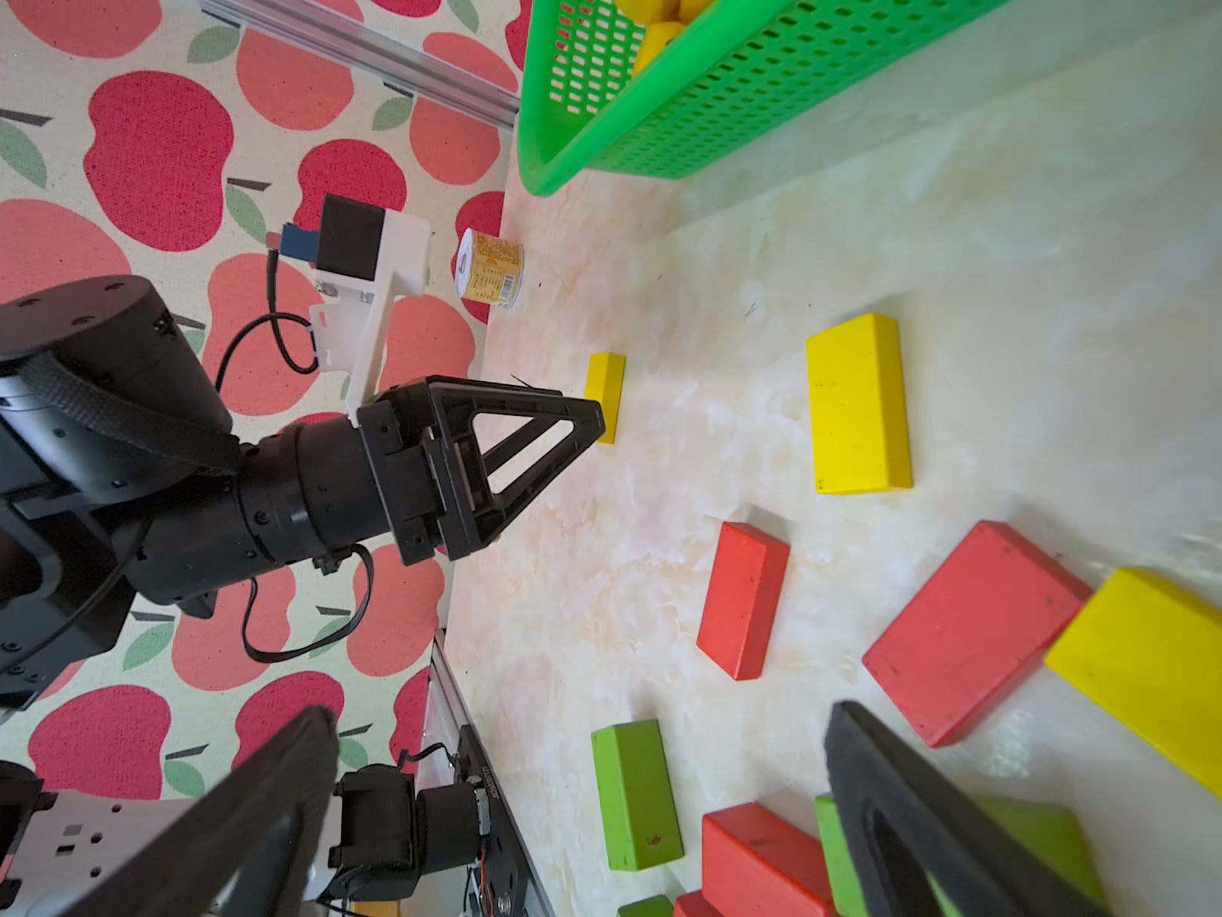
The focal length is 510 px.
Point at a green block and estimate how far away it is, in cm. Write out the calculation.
Position in the image: (635, 793)
Opposite edges: (600, 803), (672, 789)
Span in the image = √((672 − 600)² + (803 − 789)²) = 73 px
Real span ≈ 4.0 cm
Depth = focal length × real span / span in the image = 510 × 4.0 / 73 = 27.9 cm
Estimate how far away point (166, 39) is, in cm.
60.7
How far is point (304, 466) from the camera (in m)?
0.206
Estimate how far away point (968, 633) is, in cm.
15.0
